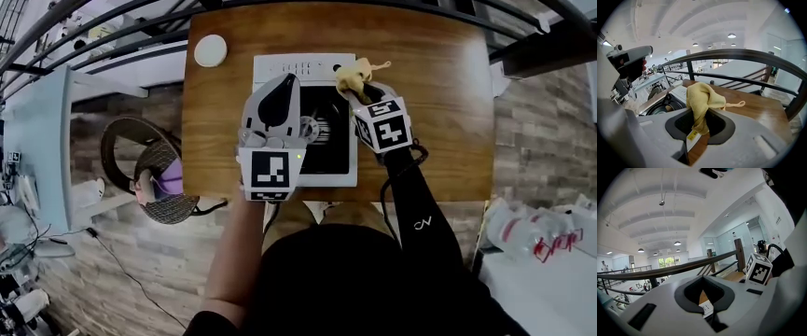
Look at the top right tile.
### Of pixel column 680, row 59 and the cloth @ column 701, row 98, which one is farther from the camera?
It's pixel column 680, row 59.

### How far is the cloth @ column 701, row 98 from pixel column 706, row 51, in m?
About 0.436 meters apart.

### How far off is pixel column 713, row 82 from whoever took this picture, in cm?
Approximately 218.6 centimeters.

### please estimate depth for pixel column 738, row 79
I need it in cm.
Looks like 35.7 centimeters.

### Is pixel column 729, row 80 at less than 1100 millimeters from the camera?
nope

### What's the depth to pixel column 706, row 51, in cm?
About 39.3 centimeters from the camera.

